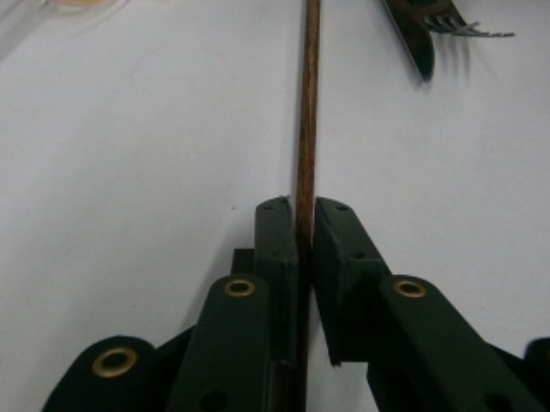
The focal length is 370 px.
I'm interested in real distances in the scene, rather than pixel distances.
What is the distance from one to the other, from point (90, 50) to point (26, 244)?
0.084m

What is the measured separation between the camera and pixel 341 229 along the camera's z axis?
0.083 meters

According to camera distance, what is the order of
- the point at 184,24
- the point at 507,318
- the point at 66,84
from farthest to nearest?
1. the point at 184,24
2. the point at 66,84
3. the point at 507,318

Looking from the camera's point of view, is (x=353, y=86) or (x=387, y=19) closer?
(x=353, y=86)

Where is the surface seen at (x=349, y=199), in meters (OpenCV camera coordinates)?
(0.025, -0.002, 0.126)

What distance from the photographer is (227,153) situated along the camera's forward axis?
0.428ft

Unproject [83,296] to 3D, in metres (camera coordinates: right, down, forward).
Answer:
(-0.053, 0.025, 0.102)

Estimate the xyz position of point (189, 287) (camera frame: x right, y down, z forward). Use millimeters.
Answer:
(-24, 23, 107)

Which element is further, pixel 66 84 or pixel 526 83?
pixel 526 83

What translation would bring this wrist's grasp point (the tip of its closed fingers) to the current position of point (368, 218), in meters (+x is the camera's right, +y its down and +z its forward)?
(0.023, -0.003, 0.010)

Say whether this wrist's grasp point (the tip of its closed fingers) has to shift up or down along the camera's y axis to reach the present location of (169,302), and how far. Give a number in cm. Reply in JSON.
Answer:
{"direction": "down", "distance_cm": 2.0}

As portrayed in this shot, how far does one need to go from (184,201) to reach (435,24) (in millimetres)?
136

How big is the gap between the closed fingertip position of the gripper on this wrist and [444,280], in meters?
0.047

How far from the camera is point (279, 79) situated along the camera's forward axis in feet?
0.492

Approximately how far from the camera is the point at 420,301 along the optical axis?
0.063 m

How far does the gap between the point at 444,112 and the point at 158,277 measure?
4.91 inches

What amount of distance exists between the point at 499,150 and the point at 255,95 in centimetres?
9.6

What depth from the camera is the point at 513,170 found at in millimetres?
139

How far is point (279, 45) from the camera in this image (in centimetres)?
16.0

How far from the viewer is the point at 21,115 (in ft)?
0.422

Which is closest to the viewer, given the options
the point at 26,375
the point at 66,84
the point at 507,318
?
the point at 26,375

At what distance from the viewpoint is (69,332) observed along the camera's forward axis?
9.7cm

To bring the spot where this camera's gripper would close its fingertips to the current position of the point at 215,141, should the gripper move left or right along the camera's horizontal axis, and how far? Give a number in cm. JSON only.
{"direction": "left", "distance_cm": 2.9}

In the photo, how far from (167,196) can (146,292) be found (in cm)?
3.2

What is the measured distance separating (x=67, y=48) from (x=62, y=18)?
2.0 cm

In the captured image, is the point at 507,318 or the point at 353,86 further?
the point at 353,86

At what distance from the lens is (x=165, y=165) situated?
0.411 ft
